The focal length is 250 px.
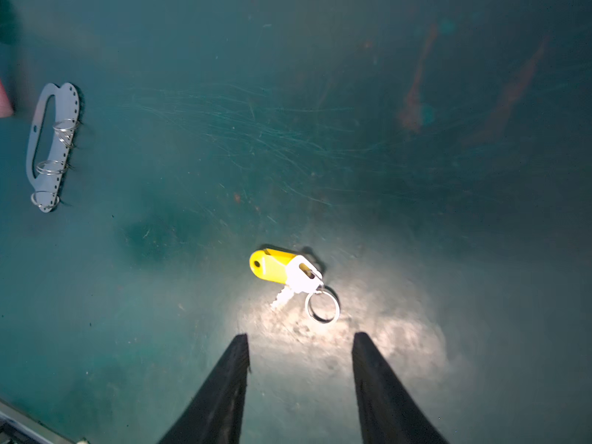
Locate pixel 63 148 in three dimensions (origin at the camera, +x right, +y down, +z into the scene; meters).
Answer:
(-0.265, -0.079, 0.282)

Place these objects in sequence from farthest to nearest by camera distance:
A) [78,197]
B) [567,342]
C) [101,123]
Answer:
[78,197]
[101,123]
[567,342]

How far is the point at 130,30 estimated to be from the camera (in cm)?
22.5

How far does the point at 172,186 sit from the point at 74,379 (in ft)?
0.915

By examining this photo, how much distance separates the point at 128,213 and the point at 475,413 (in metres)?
0.309

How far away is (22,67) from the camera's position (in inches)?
11.93

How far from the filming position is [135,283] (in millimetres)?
258

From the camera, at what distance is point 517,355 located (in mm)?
139

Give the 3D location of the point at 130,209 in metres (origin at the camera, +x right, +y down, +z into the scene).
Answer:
(-0.165, -0.013, 0.250)

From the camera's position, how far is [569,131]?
11.8 cm

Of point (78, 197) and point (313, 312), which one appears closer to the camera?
point (313, 312)

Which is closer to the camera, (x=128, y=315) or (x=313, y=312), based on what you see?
(x=313, y=312)

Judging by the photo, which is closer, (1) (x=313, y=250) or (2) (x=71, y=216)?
(1) (x=313, y=250)

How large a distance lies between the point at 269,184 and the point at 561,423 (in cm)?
20.6

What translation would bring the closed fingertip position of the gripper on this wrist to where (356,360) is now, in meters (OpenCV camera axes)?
(0.023, 0.006, 0.000)

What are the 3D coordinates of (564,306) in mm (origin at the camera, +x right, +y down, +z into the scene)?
(136, 40, 128)

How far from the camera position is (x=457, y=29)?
0.423 feet

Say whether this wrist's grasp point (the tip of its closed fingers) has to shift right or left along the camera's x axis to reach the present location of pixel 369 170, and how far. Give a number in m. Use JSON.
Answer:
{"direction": "right", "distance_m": 0.047}

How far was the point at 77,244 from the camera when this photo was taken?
11.52 inches

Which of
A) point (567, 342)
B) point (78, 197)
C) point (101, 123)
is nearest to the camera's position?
point (567, 342)

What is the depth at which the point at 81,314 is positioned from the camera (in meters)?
0.302

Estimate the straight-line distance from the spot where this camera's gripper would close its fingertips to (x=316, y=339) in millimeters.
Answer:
95

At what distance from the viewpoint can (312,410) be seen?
0.193m

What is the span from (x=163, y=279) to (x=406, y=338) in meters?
0.211

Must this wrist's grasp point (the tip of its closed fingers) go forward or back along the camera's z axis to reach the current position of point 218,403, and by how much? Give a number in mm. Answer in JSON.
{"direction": "back", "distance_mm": 30}

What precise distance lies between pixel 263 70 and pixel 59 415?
18.36 inches

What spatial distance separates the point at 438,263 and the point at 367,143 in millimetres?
80
